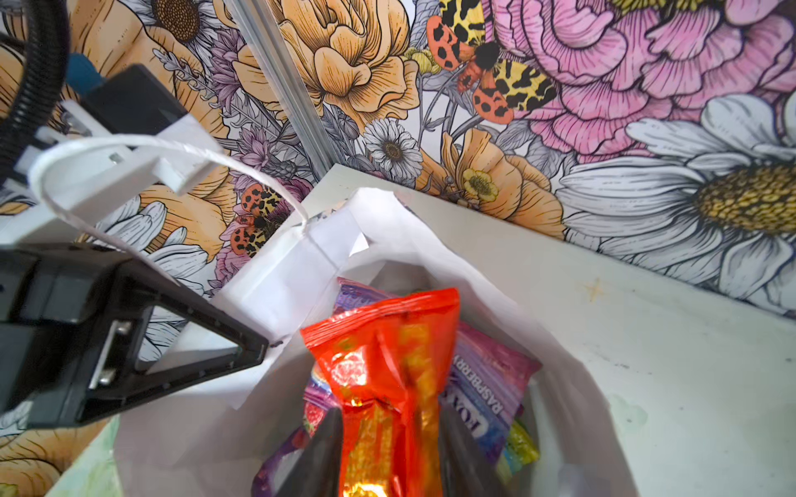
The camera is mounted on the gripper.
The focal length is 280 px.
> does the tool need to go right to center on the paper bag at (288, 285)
nope
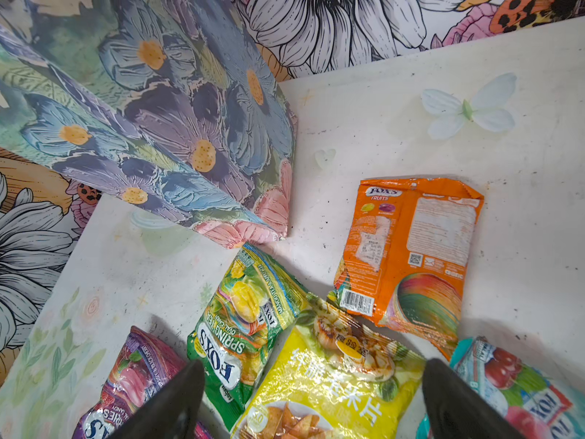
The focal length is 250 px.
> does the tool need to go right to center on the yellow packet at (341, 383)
yep
